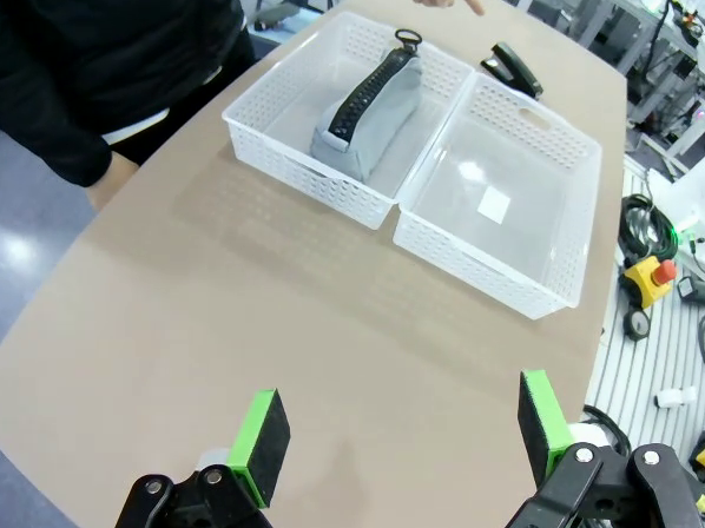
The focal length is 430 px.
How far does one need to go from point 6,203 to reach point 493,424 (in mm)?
1903

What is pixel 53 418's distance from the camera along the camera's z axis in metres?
0.33

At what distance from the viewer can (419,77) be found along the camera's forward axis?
21.95 inches

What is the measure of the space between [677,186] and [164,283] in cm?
97.4

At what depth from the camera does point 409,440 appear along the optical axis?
0.39m

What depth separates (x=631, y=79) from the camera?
2110 mm

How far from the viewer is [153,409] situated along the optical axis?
1.177 feet

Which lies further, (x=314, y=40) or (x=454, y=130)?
(x=454, y=130)

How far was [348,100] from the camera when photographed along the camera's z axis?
449 mm

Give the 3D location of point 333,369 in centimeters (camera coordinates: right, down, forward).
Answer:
(-1.9, 10.3, 40.8)

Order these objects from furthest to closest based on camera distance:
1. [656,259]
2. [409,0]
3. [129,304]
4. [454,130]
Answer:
[409,0] → [656,259] → [454,130] → [129,304]

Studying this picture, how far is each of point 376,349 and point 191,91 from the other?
509 mm

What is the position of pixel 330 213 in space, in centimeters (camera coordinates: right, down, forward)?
(-2.5, -5.7, 48.6)

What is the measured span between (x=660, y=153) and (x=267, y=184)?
275.0 cm

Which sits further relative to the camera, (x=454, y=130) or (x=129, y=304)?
(x=454, y=130)

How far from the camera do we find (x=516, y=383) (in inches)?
17.01

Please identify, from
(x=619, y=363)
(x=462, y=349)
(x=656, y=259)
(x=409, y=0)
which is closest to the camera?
(x=462, y=349)

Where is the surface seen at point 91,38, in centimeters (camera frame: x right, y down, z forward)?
(-32.7, -28.3, 41.1)

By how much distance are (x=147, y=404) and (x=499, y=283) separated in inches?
14.89

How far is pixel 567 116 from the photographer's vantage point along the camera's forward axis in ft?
2.19

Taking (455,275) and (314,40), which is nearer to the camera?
(455,275)

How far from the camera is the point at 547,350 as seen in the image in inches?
17.95

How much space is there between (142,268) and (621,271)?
31.18 inches
